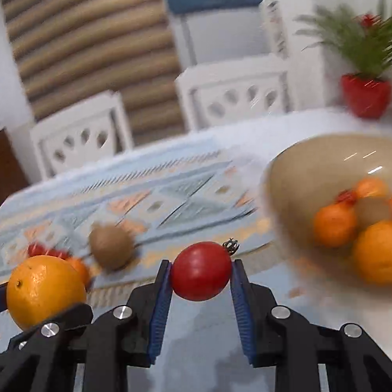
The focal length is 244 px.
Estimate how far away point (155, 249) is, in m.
0.286
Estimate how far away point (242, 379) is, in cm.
14.6
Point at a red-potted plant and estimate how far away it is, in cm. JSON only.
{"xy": [366, 93], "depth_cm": 44.9}
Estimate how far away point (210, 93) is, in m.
0.669
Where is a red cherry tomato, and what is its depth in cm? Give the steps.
Position in the image: (200, 270)
Edges: (194, 301), (208, 241)
Size in the image = sqrt((208 - 194)^2 + (301 - 241)^2) = 62 px
Real size ≈ 3.0 cm
Distance from the camera = focal length * real size / size in the image = 244 * 3.0 / 62 = 11.8 cm
